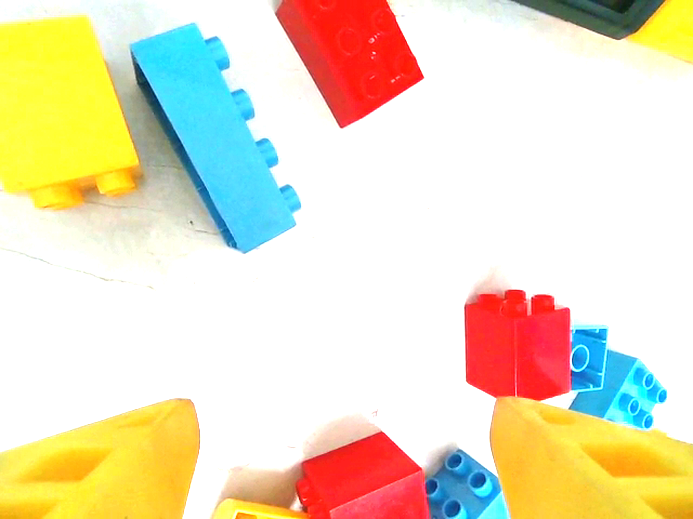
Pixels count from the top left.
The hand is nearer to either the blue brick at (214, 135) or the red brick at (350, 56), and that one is the blue brick.
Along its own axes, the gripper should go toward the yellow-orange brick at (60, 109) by 0.071 m left and 0.060 m up.
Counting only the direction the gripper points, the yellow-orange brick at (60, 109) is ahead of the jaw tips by 0.044 m.
